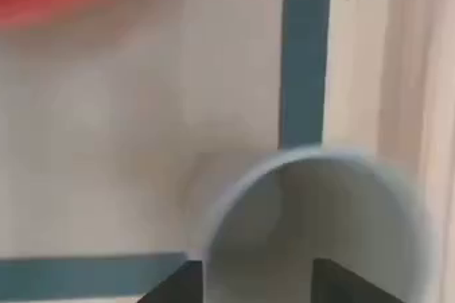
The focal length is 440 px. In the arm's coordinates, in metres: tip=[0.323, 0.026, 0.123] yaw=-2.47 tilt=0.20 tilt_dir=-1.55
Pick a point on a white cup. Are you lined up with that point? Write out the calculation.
White cup: pixel (302, 205)
Where the gripper would land: (210, 188)
Gap right in the image ≈ 0.046 m
Gap up in the image ≈ -0.008 m
Image right, in the arm's axes = (cos(yaw), sin(yaw)) = (cos(-2.47), sin(-2.47)) = (-0.783, -0.622)
Image up, in the arm's axes = (-sin(yaw), cos(yaw)) = (0.622, -0.783)
Move = gap right · image right + gap up · image up = 0.046 · (-0.783, -0.622) + (-0.008) · (0.622, -0.783) = (-0.041, -0.022) m
Goal = tip + move = (0.323, 0.026) + (-0.041, -0.022) = (0.282, 0.004) m
Length of the move = √((-0.041)² + (-0.022)²) = 0.047 m
Lined up (within 0.02 m)? 0.047 ≥ 0.02, so no
